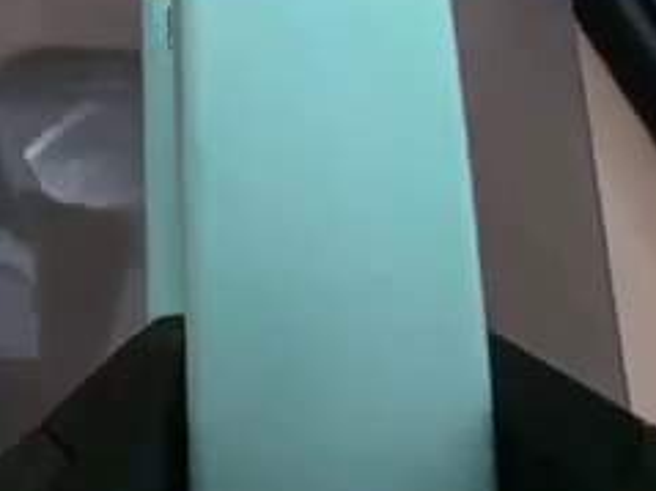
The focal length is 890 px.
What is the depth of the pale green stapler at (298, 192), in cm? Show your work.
Real size ≈ 2.7 cm
Edges: (181, 202), (471, 178)
Apparent size = √((471 − 181)² + (202 − 178)²) = 291 px
Depth = focal length × real size / apparent size = 890 × 2.7 / 291 = 8.3 cm
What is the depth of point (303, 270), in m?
0.080
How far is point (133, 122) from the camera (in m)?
0.248
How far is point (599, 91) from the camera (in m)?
0.297
